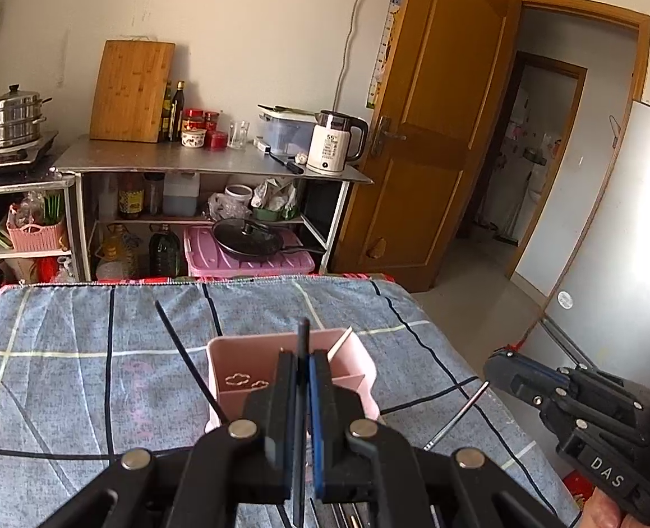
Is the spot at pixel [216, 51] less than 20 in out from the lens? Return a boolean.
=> false
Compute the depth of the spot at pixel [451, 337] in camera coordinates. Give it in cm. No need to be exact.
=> 185 cm
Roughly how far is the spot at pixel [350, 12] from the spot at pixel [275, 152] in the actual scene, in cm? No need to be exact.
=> 84 cm
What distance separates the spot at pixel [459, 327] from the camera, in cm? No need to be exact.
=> 196 cm
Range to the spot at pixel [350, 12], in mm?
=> 1371 mm
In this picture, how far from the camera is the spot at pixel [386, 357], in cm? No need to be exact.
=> 53 cm
